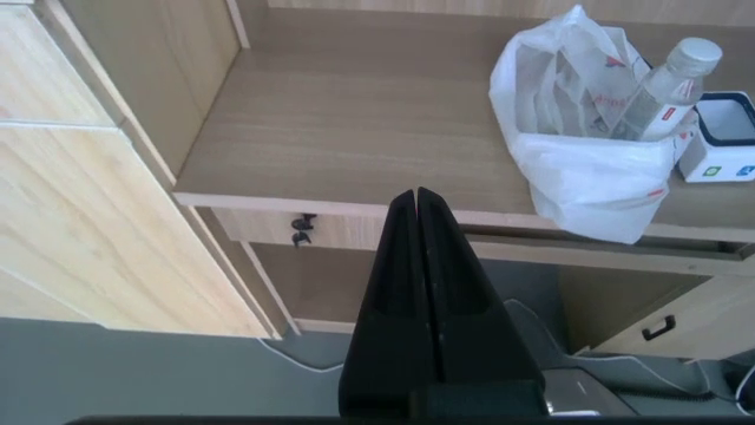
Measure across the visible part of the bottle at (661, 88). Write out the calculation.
Actual size: about 5.1 cm
Edge pixels: (645, 75), (687, 110)
Size in pixels = sqrt((687 - 645)^2 + (110 - 75)^2) = 55 px
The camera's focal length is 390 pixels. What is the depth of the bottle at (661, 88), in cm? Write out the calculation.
Distance = focal length * actual size / size in pixels = 390 * 5.1 / 55 = 36.2 cm
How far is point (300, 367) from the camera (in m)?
1.026
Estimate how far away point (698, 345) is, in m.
0.836
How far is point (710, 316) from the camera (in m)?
0.704
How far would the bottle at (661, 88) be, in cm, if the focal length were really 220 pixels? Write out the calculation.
Distance = focal length * actual size / size in pixels = 220 * 5.1 / 55 = 20.4 cm
